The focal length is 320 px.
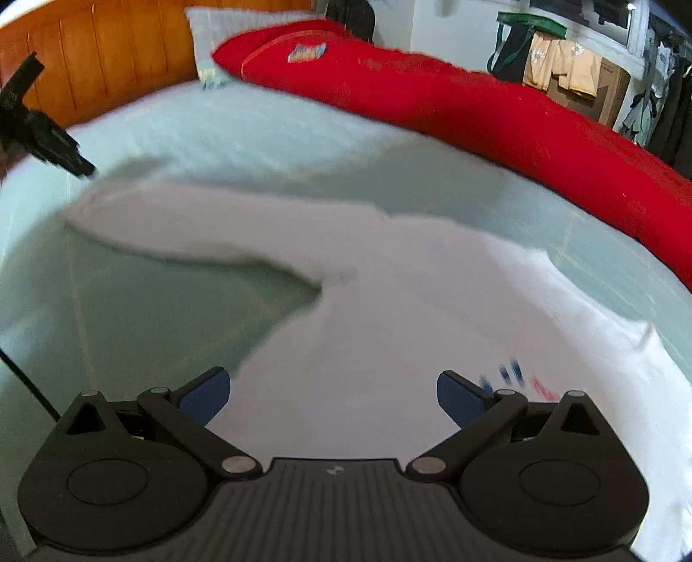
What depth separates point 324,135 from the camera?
1.674 ft

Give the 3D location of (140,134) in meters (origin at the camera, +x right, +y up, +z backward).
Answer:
(-0.440, 0.367, -0.567)

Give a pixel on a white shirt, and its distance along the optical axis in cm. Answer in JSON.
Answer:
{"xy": [389, 311], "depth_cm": 25.2}

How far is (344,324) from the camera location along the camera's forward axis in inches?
9.60

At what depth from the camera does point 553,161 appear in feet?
1.308

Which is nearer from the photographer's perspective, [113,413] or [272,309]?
[113,413]

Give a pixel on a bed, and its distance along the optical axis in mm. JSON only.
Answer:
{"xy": [181, 129], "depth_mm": 555}

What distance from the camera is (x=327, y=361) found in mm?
224

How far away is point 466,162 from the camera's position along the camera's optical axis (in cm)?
46.8

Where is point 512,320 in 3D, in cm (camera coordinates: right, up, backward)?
(15.6, -2.2, -25.0)

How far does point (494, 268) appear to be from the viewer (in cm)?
29.0

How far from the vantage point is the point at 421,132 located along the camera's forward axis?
1.749ft

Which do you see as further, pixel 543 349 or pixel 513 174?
pixel 513 174

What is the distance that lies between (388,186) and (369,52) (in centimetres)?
56.7

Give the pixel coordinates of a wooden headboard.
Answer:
(108,56)

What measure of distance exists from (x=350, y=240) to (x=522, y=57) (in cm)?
163.5

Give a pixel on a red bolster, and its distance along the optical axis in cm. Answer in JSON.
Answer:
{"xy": [475, 117], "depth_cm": 45.0}

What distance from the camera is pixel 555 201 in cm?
41.3

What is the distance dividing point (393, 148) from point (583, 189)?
32.7 cm

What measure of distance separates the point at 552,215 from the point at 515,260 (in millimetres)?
176

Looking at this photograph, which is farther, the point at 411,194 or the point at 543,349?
the point at 411,194
